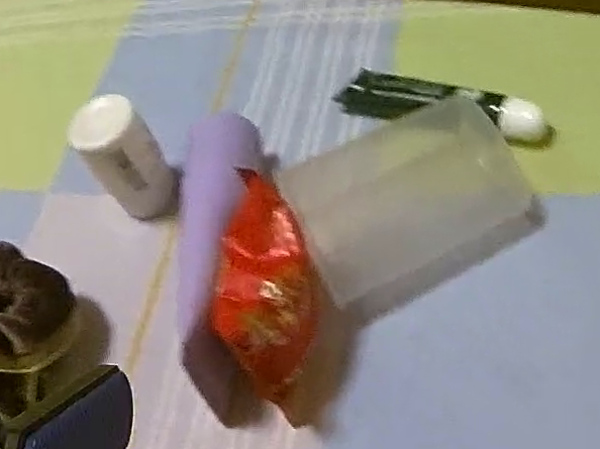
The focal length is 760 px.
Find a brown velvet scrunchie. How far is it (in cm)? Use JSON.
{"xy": [3, 298], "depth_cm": 24.7}
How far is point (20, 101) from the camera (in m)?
0.356
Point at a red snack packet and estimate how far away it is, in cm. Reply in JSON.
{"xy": [266, 293], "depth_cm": 21.4}
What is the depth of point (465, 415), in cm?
22.5
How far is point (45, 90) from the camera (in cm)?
35.6
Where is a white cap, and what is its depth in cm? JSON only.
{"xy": [524, 120], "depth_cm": 27.1}
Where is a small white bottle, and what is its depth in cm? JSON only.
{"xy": [124, 156], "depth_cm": 26.5}
